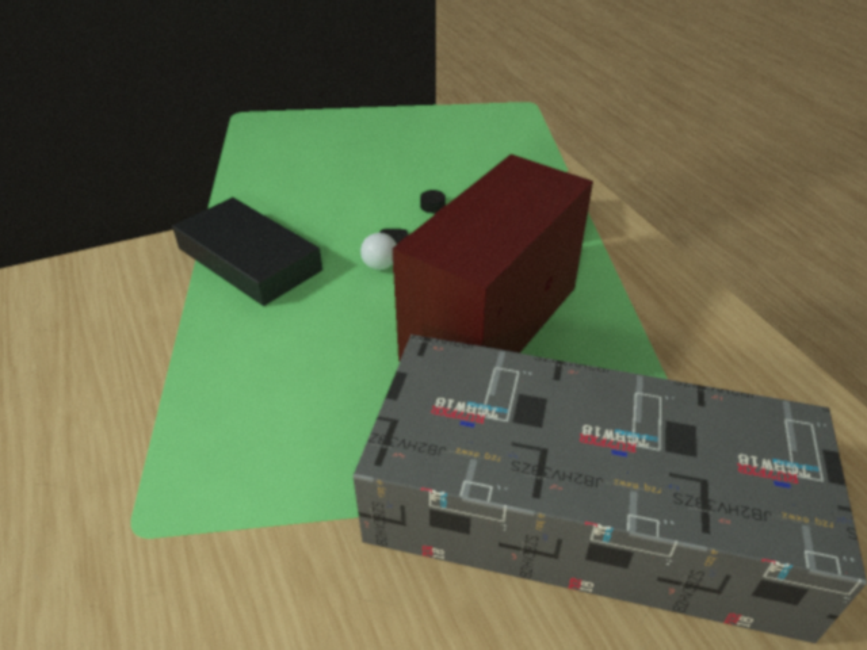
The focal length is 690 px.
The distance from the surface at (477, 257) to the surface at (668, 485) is 18 centimetres.
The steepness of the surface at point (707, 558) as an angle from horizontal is 90°.
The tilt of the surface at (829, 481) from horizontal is 0°.
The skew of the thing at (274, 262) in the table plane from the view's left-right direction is 42°.
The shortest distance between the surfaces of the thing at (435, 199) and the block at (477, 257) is 9 centimetres.
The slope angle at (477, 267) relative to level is 0°.
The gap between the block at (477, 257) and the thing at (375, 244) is 7 centimetres.
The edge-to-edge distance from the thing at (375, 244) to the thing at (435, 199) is 8 centimetres.
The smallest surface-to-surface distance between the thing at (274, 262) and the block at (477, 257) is 12 centimetres.
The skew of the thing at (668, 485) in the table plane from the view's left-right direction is 15°.
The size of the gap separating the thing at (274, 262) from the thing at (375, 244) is 3 centimetres.
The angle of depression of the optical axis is 42°.
